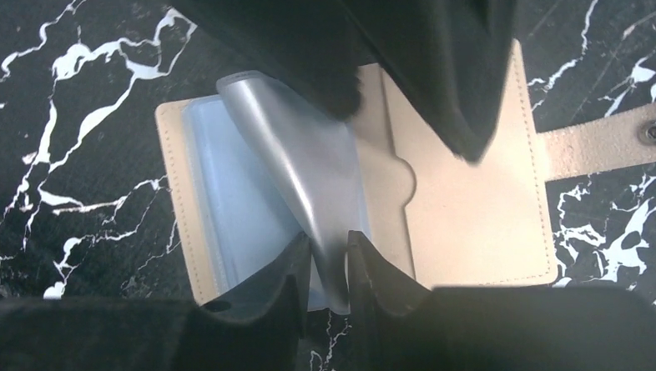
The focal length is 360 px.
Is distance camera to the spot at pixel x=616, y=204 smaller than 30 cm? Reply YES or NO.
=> YES
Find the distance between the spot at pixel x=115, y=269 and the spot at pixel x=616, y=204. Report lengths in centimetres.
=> Roughly 23.3 cm
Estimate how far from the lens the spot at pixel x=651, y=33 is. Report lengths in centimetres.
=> Roughly 15.6 cm
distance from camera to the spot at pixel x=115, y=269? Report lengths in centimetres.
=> Roughly 17.1 cm
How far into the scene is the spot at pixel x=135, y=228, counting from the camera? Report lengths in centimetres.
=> Roughly 17.0 cm
